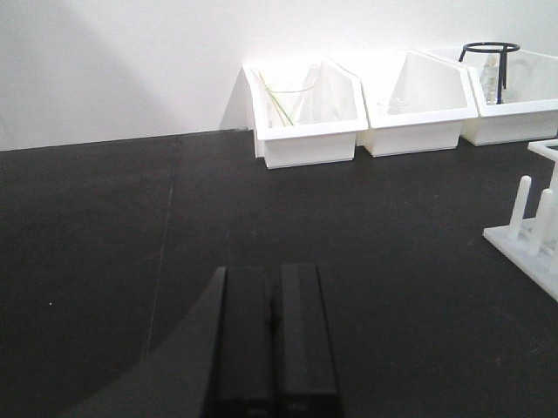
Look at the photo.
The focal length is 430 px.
Operator: What distance is pixel [194, 269] from the camera at, in centimetres?
Robot: 42.0 centimetres.
Operator: Would you say pixel [38, 28] or pixel [403, 370] is farther from the camera?
Robot: Pixel [38, 28].
Operator: How far is pixel [76, 144] from where the picture was taken, in centimetres?
Robot: 77.4 centimetres.
Operator: Check whether the distance from the camera to pixel [445, 340] exceeds 57 centimetres.
Robot: No.
Operator: Determine whether pixel [330, 340] or pixel [513, 268] is closer to the camera.
Robot: Pixel [330, 340].
Operator: What's the length of the vector from pixel [76, 144] to pixel [445, 340], in centimetres?
Robot: 68.6 centimetres.
Operator: Tell me the distance between pixel [194, 269] and pixel [38, 28]. Report lengths in centimetres.
Robot: 51.7 centimetres.
